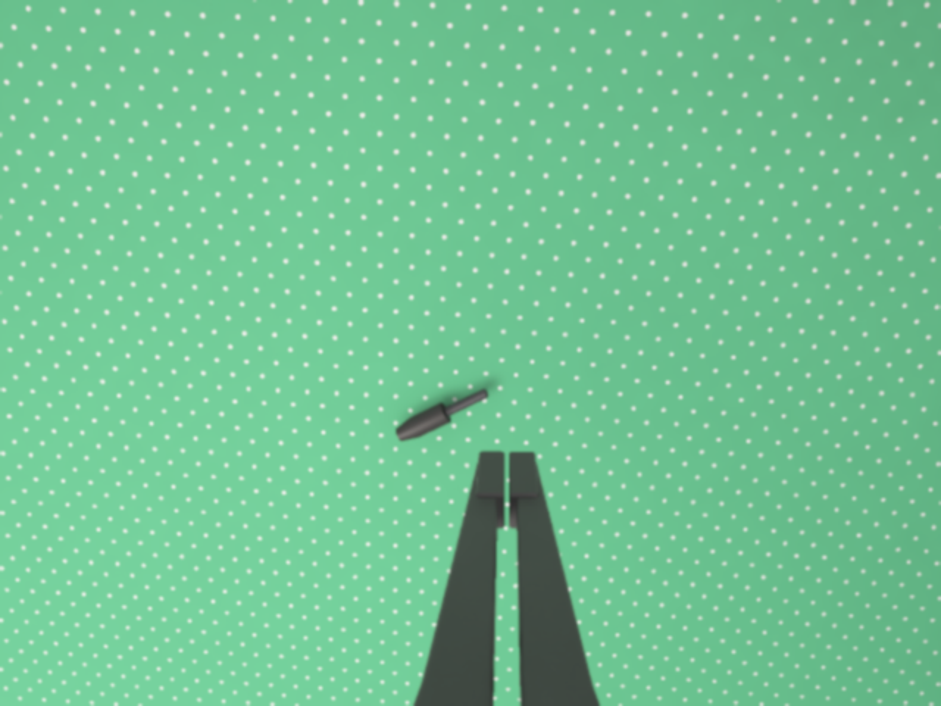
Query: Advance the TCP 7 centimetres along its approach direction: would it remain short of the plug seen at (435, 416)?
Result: yes
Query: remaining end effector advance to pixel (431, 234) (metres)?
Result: 0.123 metres more.
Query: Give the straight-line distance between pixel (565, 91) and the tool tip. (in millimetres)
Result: Close to 144 millimetres.
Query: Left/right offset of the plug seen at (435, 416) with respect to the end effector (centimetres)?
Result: Roughly 2.6 centimetres to the left.
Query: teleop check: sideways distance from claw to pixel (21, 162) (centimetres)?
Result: Should be 17.2 centimetres to the left.
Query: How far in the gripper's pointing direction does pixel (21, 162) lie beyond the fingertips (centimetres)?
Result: Roughly 12.2 centimetres ahead of the tips.
